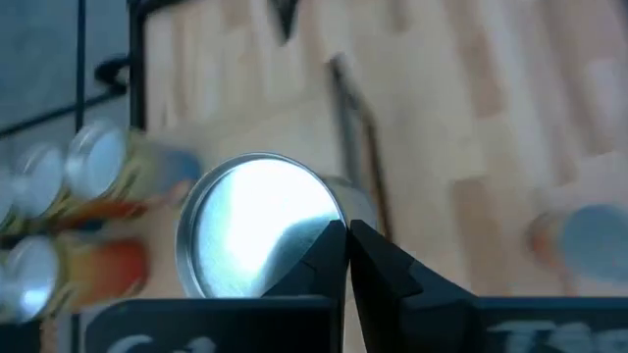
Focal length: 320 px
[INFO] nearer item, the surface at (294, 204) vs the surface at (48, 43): surface at (294, 204)
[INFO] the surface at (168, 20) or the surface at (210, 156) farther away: surface at (168, 20)
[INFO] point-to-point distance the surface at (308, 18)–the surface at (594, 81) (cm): 40.3
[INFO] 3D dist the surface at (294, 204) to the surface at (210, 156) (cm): 26.1
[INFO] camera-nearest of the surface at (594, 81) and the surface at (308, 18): surface at (594, 81)
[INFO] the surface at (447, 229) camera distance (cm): 39.7
